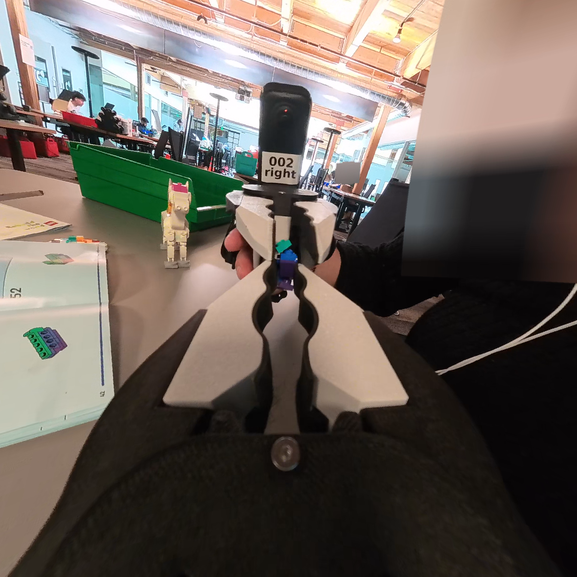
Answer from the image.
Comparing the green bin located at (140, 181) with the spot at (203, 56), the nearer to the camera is the green bin located at (140, 181).
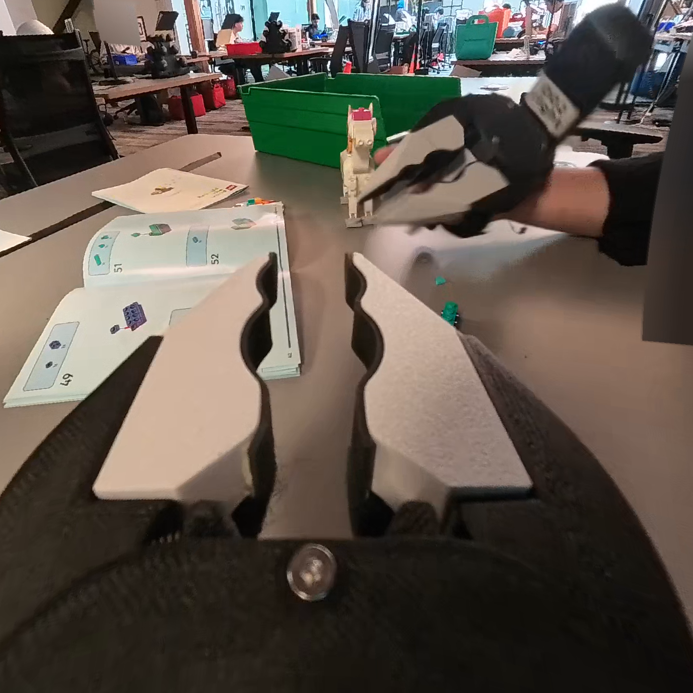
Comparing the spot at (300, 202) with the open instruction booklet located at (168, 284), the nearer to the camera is the open instruction booklet located at (168, 284).
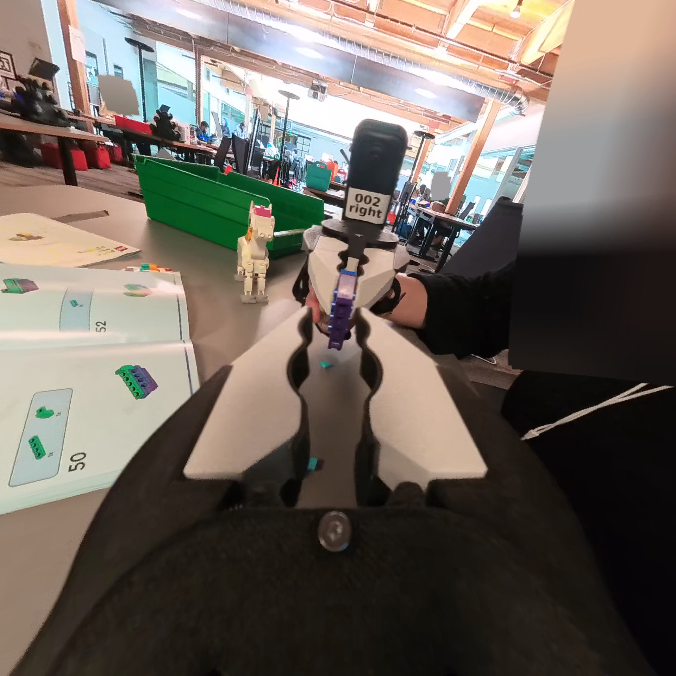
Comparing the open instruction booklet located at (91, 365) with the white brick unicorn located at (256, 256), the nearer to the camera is the open instruction booklet.
